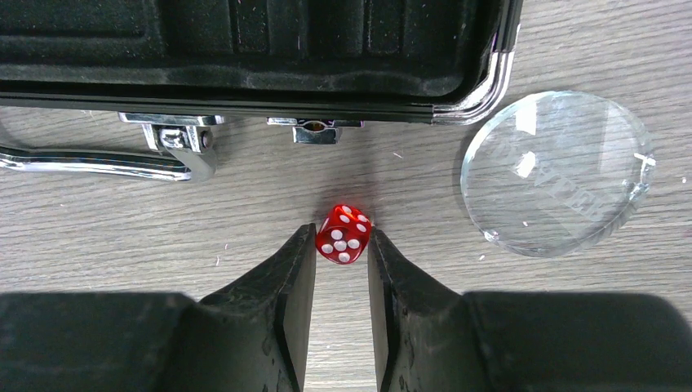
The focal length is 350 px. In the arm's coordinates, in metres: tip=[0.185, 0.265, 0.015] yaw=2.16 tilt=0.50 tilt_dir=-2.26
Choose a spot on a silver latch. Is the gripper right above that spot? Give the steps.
Silver latch: at (313, 131)
Going straight down, the gripper lands at: (340, 236)
Error right in the image ≈ -0.002 m
Error up in the image ≈ 0.052 m
Image right, in the arm's axes = (cos(yaw), sin(yaw)) = (cos(2.16), sin(2.16)) = (-0.556, 0.831)
Image up, in the arm's axes = (-sin(yaw), cos(yaw)) = (-0.831, -0.556)
Move = error right · image right + error up · image up = -0.002 · (-0.556, 0.831) + 0.052 · (-0.831, -0.556) = (-0.042, -0.031) m
Goal = tip + move = (0.185, 0.265) + (-0.042, -0.031) = (0.143, 0.234) m
Length of the move = √((-0.042)² + (-0.031)²) = 0.052 m
Lined up (within 0.02 m)? 0.052 ≥ 0.02, so no
